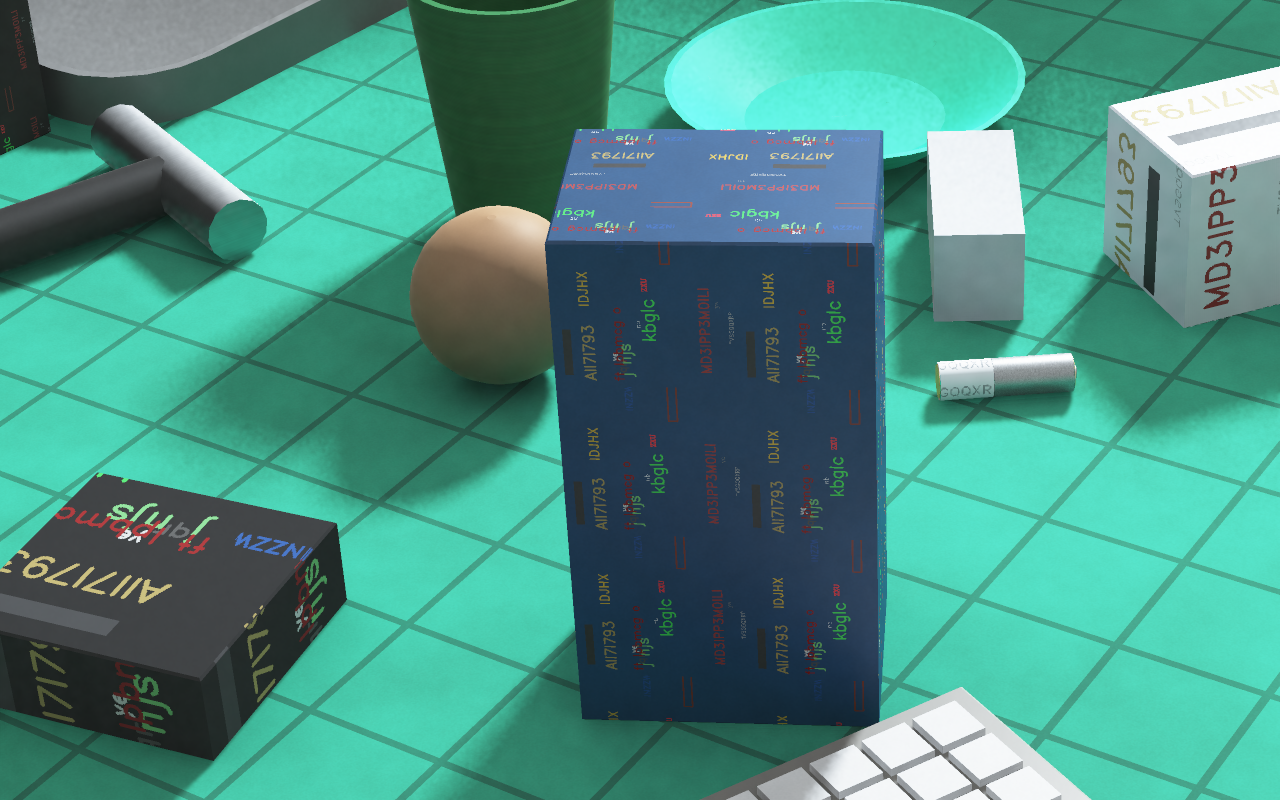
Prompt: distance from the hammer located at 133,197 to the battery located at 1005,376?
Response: 38 centimeters.

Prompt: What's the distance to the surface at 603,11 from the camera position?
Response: 116 centimeters.

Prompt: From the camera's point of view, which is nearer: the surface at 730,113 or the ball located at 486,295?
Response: The ball located at 486,295.

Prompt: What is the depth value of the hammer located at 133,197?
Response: 122 centimeters.

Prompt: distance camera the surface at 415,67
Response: 136 centimeters.

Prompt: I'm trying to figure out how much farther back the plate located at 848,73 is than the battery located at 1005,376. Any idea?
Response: 23 centimeters.

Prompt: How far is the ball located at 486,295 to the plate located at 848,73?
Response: 30 centimeters.

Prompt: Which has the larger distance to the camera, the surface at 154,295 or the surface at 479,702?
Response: The surface at 154,295.

